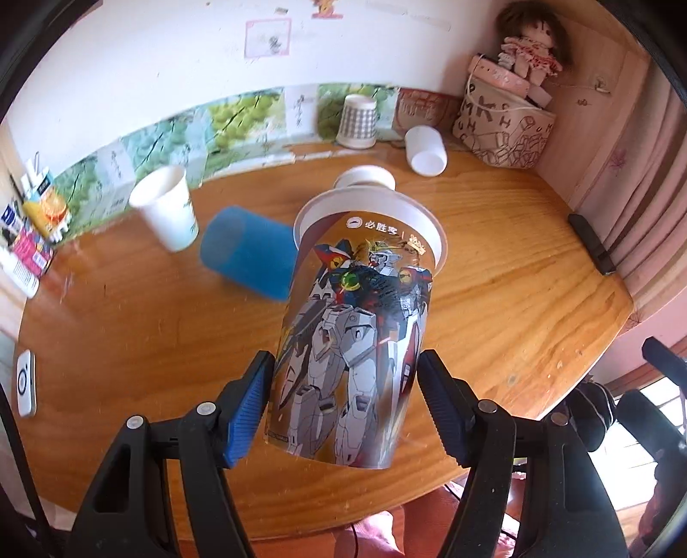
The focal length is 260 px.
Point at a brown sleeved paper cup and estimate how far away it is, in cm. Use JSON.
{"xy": [370, 247], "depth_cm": 10.4}
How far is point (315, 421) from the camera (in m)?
0.081
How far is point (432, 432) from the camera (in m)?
0.187
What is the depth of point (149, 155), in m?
0.334
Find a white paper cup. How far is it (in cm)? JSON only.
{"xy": [370, 175], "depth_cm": 25.4}
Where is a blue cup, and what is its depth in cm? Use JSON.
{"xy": [251, 249], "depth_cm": 20.9}
